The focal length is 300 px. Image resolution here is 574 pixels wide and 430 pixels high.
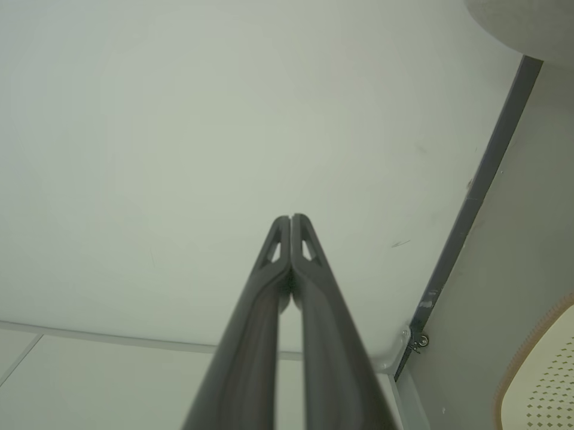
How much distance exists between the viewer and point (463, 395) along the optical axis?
74.5 cm

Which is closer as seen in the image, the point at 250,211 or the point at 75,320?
the point at 250,211

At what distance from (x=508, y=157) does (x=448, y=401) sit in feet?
2.21

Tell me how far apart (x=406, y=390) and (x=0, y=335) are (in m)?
1.36

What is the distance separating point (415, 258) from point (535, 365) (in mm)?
449

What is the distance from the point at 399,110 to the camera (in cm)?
66.6

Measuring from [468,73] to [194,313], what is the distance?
96.7 cm

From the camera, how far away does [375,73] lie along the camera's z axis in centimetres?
63.0

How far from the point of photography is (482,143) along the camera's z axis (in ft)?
2.31

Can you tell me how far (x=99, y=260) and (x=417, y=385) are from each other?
1.10 m

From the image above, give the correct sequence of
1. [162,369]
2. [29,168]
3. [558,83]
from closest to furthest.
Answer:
[558,83] → [29,168] → [162,369]

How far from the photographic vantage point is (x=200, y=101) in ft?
2.12

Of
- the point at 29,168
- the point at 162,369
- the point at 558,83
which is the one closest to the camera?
the point at 558,83

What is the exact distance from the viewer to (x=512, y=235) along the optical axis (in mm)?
666

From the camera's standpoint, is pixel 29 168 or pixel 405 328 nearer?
pixel 29 168

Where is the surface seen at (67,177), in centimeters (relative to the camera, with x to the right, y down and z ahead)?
(-54.3, -9.5, 71.5)

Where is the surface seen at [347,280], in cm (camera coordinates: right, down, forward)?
(18.4, 20.2, 89.7)

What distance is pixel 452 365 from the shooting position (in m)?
0.81

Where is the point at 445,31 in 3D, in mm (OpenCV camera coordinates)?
(308, -356, 598)

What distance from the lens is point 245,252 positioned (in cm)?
84.2

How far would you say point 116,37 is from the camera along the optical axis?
583 millimetres

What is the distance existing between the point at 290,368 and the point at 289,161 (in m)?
0.71

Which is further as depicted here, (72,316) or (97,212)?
(72,316)
